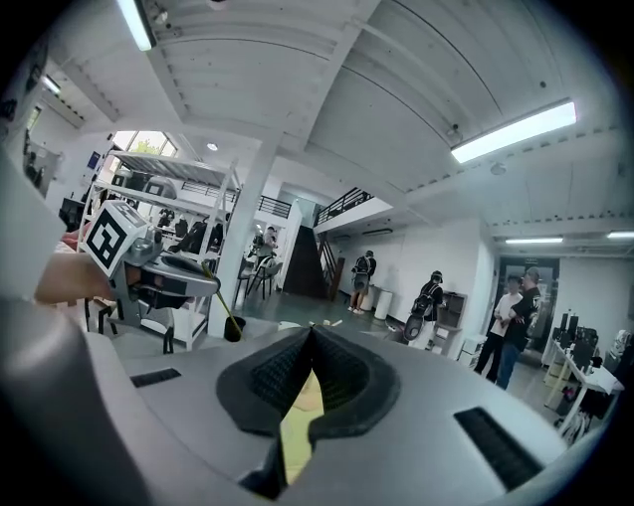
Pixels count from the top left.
### How far is the point at (345, 149) from me, looking through this camera?
1.87 m.

### How far is it from the point at (390, 300) over to the point at (233, 188)?
3.87 m.

### Is it more than 0.94 m from the camera to the point at (233, 188)?
Yes.

### By what amount is the point at (307, 187) deeper than the point at (361, 292)?
4.02 m.

### Is the point at (390, 300) less than 2 m out from the lens?
No.

### Determine whether the point at (371, 302) is positioned farther from the camera than the point at (216, 178).
Yes.

